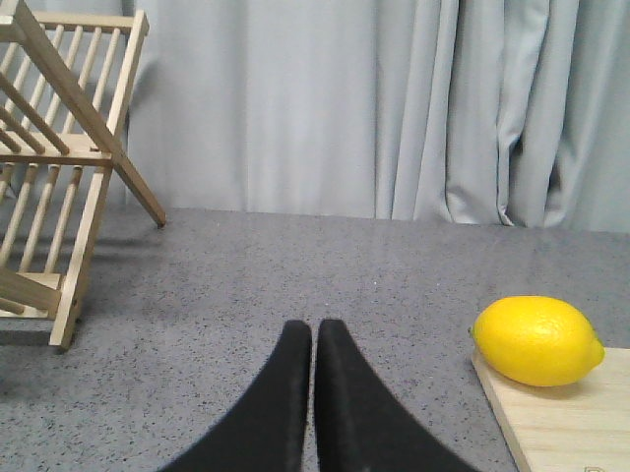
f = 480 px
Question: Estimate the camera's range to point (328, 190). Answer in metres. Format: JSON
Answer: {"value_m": 0.718}

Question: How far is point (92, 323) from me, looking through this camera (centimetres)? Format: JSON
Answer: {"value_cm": 45.3}

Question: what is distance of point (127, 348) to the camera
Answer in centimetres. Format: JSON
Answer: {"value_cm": 42.1}

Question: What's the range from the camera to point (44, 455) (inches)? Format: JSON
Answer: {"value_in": 12.5}

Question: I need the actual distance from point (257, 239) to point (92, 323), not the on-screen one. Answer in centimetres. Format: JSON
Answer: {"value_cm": 23.9}

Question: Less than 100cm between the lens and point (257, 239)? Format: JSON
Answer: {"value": true}

